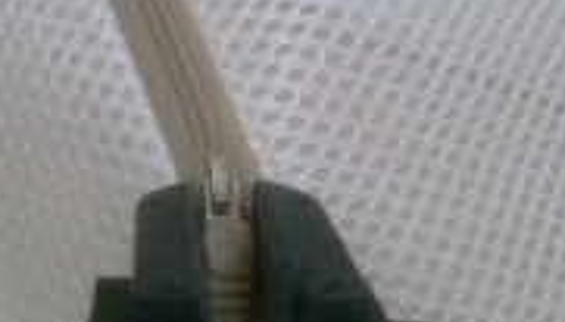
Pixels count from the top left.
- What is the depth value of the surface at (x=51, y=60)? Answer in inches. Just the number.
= 5
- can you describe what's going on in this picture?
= two dark gripper fingers are closed around the beige pull of a zipper. the zipper runs up toward the top left across a pale mesh fabric full of small holes. the picture is a bit blurry.
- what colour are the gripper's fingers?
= dark grey
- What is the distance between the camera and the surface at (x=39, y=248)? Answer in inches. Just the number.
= 4
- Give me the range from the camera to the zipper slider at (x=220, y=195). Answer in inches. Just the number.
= 4
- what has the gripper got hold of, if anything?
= a beige zipper pull
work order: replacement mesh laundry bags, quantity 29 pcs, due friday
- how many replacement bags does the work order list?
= 29 pcs
